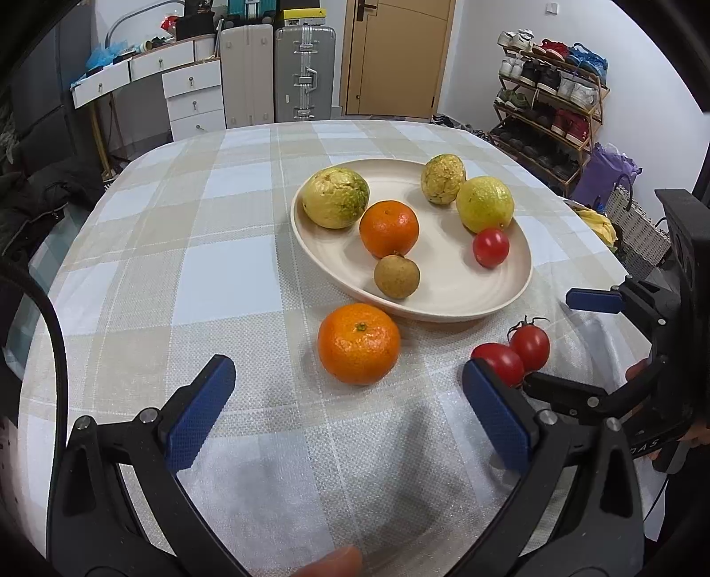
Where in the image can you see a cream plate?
[443, 306]

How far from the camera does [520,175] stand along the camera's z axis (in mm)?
371

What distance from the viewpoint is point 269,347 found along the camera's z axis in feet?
0.479

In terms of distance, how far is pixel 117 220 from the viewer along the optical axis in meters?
0.213

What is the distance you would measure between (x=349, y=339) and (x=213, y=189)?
0.762ft

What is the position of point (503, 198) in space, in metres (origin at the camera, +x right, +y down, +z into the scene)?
(0.128, -0.065, 0.191)

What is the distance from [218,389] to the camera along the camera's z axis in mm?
91

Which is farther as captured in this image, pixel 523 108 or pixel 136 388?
pixel 523 108

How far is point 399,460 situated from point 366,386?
0.142 feet

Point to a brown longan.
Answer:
(396, 275)

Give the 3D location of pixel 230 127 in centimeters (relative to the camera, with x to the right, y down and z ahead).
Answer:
(-68.8, -88.3, 132.1)

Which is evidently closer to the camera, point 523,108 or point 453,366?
point 453,366

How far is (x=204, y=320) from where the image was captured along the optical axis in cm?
15.2

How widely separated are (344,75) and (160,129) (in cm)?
142.6

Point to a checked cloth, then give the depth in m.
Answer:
[177, 266], 0.179 m

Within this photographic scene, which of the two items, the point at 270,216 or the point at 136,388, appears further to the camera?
the point at 270,216

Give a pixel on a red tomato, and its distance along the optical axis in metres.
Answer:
(490,247), 0.185 metres

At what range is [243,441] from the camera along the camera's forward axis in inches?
4.27

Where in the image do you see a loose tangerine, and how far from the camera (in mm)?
(358, 343), 117 mm

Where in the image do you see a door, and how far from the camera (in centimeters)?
[394, 58], 161.6 centimeters

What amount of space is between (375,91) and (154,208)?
7.167ft

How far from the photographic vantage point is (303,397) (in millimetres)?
128

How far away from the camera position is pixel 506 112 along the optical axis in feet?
3.993
